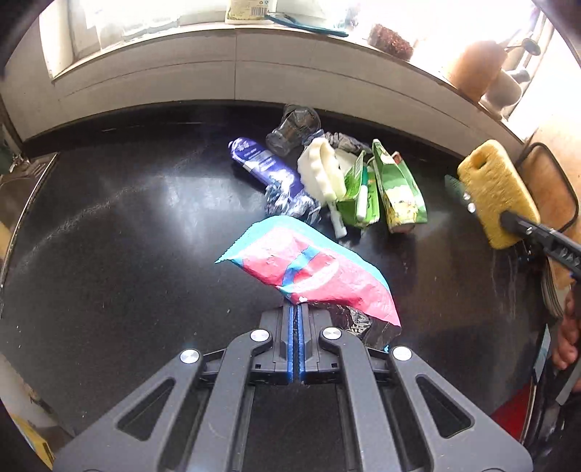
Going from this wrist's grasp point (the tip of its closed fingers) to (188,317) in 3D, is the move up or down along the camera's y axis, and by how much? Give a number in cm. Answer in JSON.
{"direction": "down", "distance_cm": 4.4}

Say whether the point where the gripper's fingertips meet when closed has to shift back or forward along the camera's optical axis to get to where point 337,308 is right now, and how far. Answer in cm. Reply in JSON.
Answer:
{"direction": "back", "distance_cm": 3.0}

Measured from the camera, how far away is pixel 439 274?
0.249 m

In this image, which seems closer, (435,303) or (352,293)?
(352,293)

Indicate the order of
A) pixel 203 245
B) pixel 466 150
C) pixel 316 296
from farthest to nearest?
pixel 466 150
pixel 203 245
pixel 316 296

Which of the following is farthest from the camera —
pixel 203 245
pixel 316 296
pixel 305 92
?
pixel 305 92

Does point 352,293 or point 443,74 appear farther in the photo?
point 443,74

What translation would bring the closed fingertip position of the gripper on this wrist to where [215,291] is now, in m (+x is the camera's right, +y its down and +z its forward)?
(-0.074, 0.020, 0.074)

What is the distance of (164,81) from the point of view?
25.7 centimetres

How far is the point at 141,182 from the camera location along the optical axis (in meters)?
0.253

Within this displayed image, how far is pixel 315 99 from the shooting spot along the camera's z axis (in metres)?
0.305

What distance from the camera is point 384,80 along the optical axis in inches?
10.16

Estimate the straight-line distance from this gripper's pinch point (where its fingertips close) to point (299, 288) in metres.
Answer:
0.033

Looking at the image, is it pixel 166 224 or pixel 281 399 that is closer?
pixel 281 399

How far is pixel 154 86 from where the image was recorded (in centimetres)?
26.2

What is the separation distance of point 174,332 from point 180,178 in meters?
0.193

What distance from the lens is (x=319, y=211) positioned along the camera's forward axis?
0.262m

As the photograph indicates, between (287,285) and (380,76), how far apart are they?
0.333 m

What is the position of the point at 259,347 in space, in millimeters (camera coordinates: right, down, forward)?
(-11, 41, 73)

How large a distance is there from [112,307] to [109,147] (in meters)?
0.296

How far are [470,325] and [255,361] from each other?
0.313 meters

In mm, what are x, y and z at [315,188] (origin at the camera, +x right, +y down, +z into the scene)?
(27, -53, 244)

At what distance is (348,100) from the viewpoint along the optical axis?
0.301m

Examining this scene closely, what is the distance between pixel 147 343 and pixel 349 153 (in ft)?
1.140

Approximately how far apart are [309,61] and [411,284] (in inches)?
13.01

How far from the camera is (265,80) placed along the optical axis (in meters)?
0.277

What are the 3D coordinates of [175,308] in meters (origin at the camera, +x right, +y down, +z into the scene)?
(-0.113, 0.071, 0.189)
